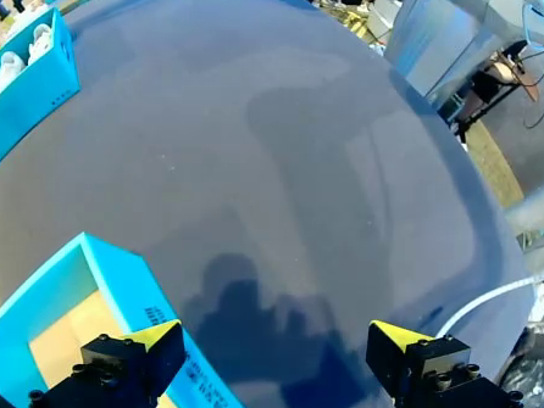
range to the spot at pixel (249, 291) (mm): 317
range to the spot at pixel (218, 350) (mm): 286
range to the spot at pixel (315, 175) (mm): 383
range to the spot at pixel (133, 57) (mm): 443
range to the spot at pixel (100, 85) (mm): 411
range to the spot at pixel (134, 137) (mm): 375
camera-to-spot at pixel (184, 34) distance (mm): 478
